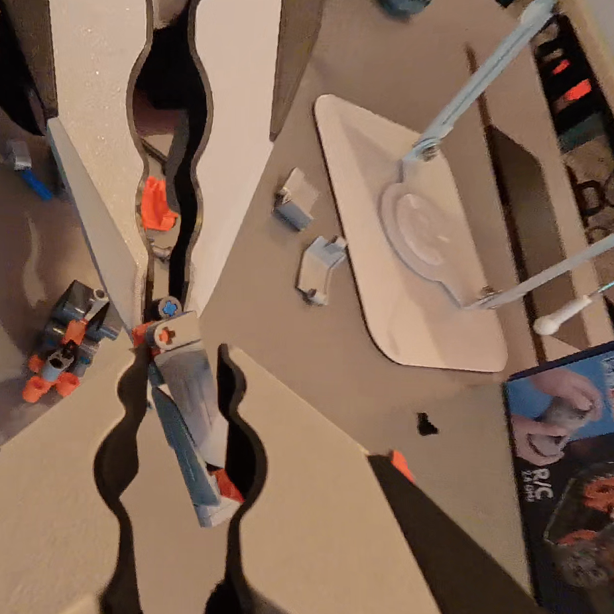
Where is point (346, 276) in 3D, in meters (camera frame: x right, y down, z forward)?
(0.023, -0.014, 0.393)

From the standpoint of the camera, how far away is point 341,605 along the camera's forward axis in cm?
6.6

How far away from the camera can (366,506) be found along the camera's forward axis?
3.29 inches

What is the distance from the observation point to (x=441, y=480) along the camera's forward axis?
1.204 feet

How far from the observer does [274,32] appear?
167 mm

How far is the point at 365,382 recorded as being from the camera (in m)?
0.36

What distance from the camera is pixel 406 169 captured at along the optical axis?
0.50 m

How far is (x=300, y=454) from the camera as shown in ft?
0.31

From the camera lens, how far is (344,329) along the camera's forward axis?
0.37 meters

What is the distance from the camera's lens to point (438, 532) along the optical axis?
0.266 feet
